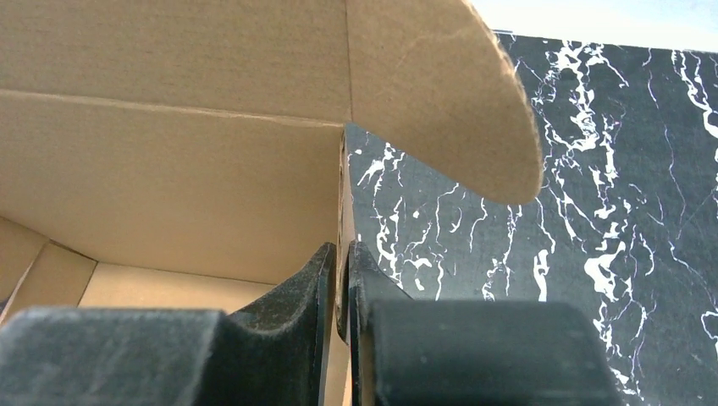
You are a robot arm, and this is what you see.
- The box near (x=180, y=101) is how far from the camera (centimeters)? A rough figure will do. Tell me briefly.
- 13 cm from the camera.
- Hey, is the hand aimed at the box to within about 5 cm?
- No
